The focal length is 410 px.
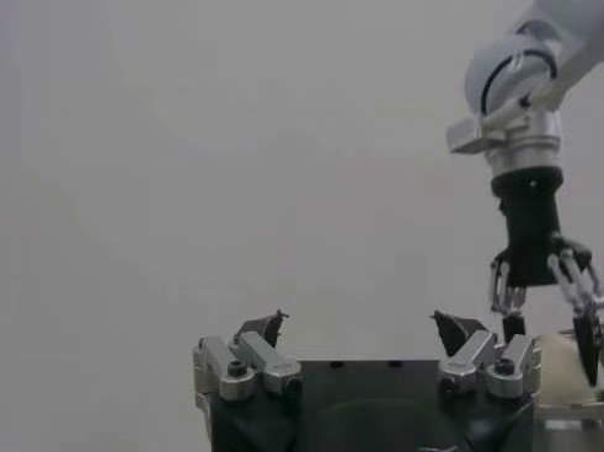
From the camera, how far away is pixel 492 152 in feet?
1.326

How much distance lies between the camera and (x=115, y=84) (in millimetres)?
617

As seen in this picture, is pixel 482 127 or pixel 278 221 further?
pixel 278 221

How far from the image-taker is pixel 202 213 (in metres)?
0.625

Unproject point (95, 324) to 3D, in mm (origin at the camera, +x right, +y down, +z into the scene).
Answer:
(-299, 144, 612)

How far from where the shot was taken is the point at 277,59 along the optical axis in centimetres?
64.2

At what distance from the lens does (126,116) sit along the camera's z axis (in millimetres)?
618

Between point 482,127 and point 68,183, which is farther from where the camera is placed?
point 68,183

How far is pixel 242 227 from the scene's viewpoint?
628mm

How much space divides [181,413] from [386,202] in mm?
448

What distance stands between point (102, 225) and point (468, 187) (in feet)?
1.899

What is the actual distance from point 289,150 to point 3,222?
41.9cm

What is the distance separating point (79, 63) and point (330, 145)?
384 mm

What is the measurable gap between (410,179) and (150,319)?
17.91 inches

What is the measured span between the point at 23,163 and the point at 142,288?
0.242 metres

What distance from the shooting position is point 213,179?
62.7cm

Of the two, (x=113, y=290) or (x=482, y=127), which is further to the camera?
(x=113, y=290)

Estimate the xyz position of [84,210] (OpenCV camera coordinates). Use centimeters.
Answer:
(-31.5, -2.2, 61.6)

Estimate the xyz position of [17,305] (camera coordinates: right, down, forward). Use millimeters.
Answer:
(-402, 113, 607)

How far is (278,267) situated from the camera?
0.629 meters

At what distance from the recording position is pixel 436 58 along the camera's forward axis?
26.29 inches
